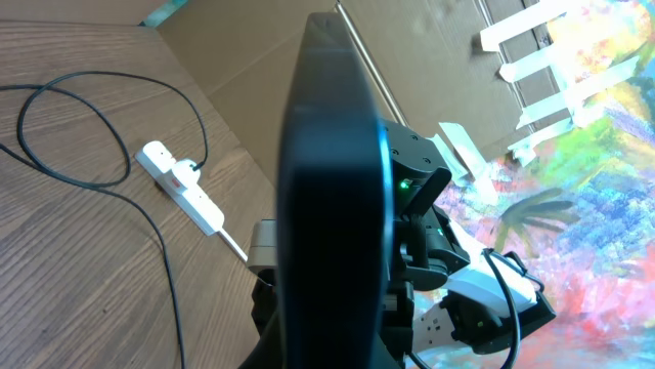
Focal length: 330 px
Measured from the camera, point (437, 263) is 11.1 in away.
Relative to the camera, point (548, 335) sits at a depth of 50.6 in.
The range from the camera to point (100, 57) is 25.3 in.
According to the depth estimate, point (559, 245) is 44.0 in from the camera.
